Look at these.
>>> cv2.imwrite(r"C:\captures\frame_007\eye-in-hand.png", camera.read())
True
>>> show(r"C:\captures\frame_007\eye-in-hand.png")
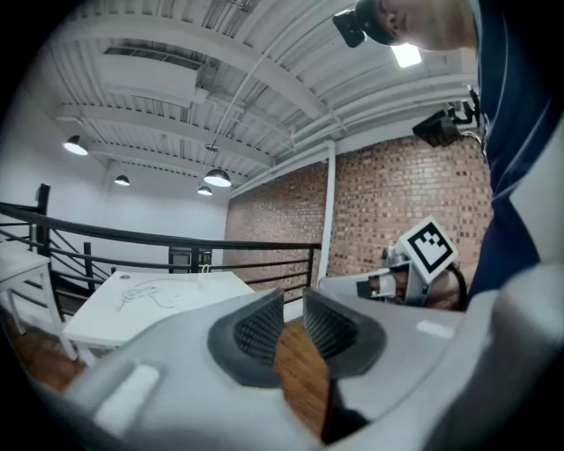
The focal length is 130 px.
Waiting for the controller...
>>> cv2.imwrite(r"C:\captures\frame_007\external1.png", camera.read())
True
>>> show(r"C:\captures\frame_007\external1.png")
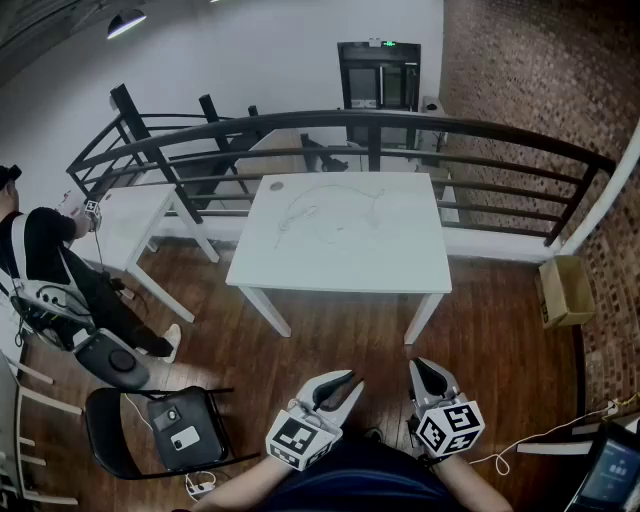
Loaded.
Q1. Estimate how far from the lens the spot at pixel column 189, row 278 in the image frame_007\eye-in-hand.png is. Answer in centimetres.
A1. 68 cm

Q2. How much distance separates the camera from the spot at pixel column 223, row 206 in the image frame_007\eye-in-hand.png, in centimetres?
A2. 536 cm

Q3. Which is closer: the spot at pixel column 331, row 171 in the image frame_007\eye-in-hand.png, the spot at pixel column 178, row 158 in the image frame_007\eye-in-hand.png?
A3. the spot at pixel column 331, row 171 in the image frame_007\eye-in-hand.png

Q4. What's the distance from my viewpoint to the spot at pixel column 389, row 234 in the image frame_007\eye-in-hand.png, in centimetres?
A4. 119 cm

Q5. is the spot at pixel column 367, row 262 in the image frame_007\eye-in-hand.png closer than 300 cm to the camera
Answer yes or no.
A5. yes

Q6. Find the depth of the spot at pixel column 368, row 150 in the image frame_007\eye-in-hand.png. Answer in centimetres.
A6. 142 cm

